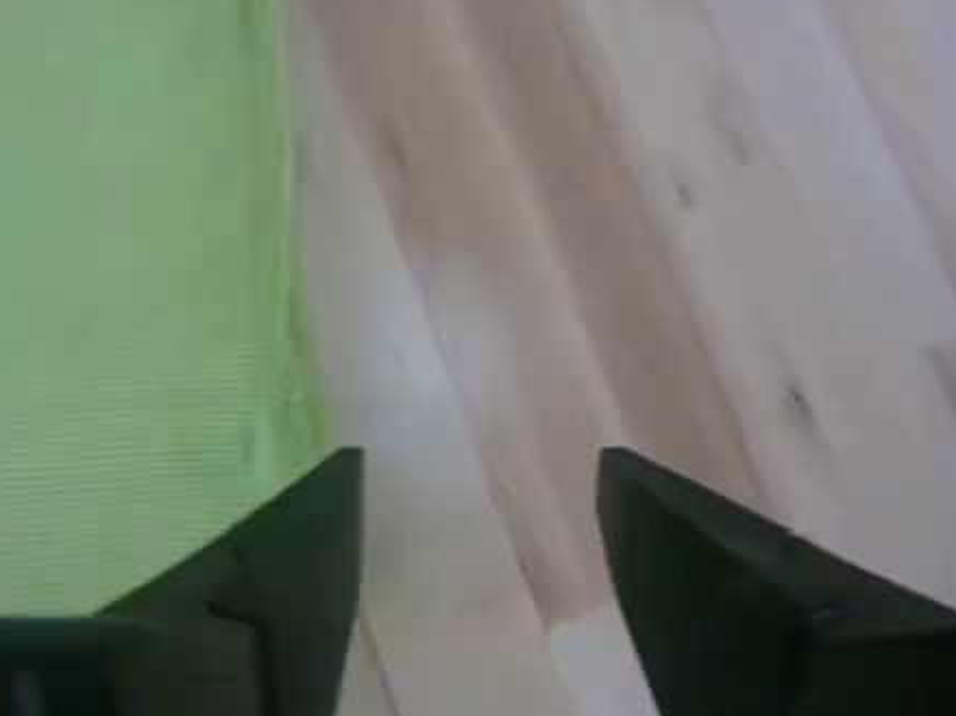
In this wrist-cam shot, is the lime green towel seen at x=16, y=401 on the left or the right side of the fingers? From what I can see, left.
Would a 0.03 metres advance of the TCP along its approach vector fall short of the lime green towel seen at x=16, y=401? Yes.
